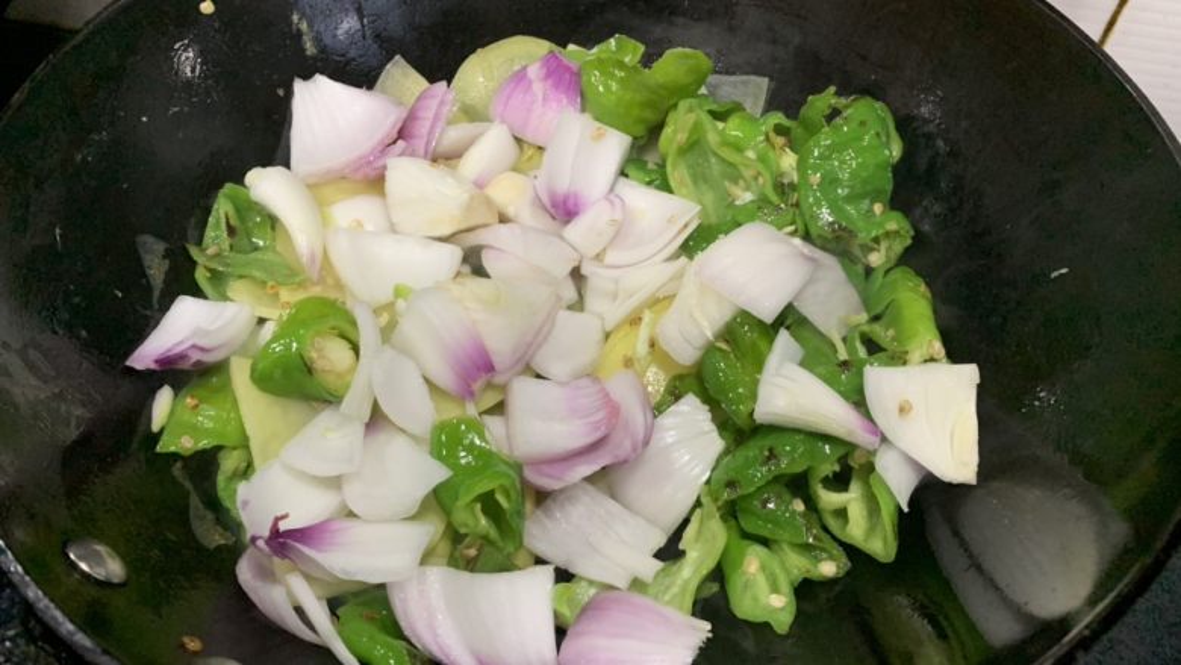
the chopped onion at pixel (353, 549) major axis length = 40 mm.
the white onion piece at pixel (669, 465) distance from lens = 433 mm.
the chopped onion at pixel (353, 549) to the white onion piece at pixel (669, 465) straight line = 86 mm.
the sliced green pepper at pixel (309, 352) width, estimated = 25 mm.
